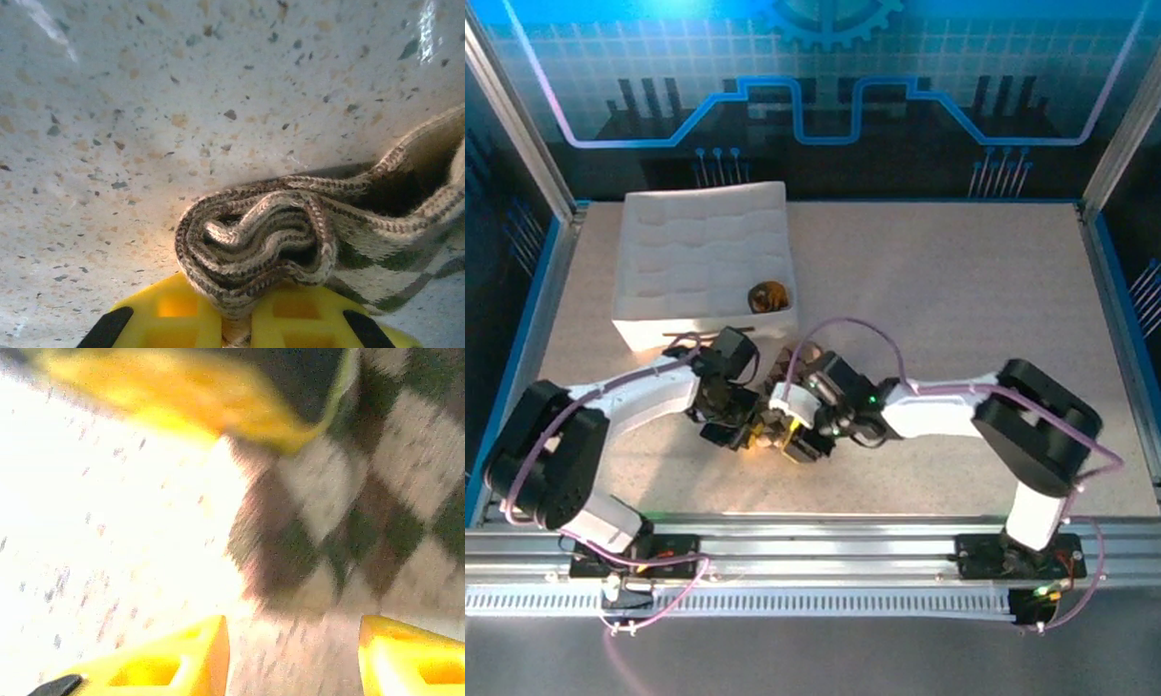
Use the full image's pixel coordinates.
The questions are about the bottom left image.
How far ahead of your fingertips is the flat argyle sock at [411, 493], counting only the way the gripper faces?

Still 3.3 cm.

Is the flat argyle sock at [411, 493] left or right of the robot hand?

Right!

